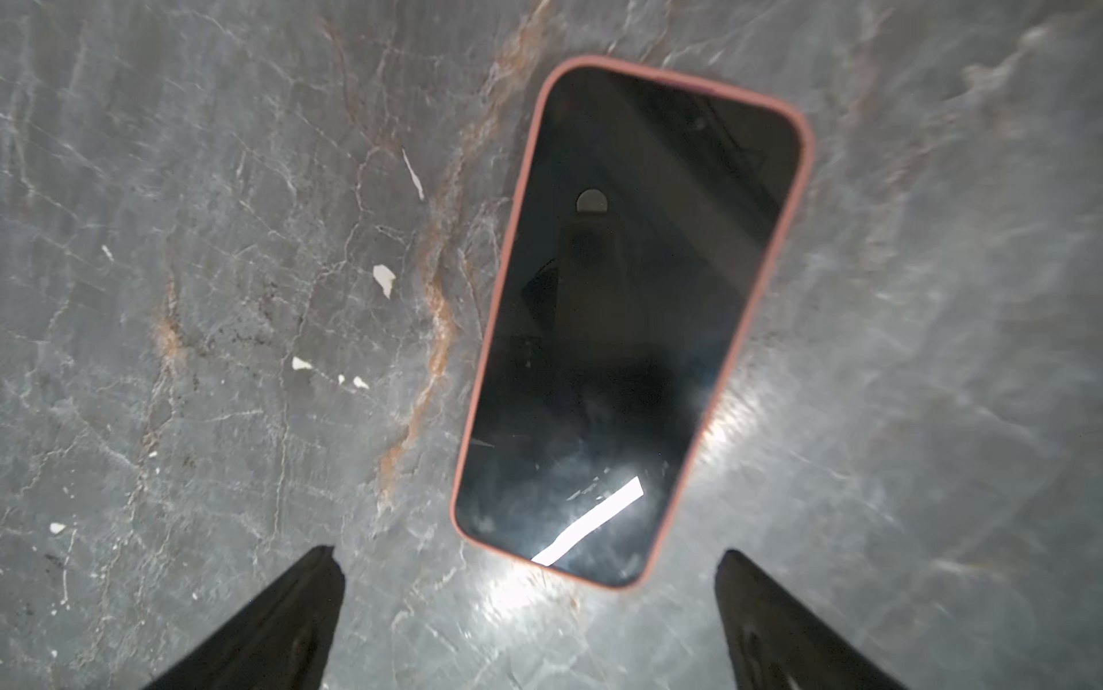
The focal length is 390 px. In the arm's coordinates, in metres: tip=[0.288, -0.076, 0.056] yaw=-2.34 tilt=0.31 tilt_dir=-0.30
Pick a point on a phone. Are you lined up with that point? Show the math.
Phone: at (664, 168)
Where the gripper would land: (551, 475)
Offset right in the picture ≈ 0.031 m
Offset up in the picture ≈ 0.094 m
Picture right, in the arm's axes = (cos(yaw), sin(yaw)) = (cos(-2.34), sin(-2.34)) = (-0.696, -0.718)
Picture up, in the arm's axes = (-sin(yaw), cos(yaw)) = (0.718, -0.696)
Move = offset right · picture right + offset up · picture up = 0.031 · (-0.696, -0.718) + 0.094 · (0.718, -0.696) = (0.046, -0.088) m
Goal = tip + move = (0.288, -0.076) + (0.046, -0.088) = (0.334, -0.164) m
Distance to move = √(0.046² + (-0.088)²) = 0.099 m
Lined up (within 0.02 m)? 0.099 ≥ 0.02, so no
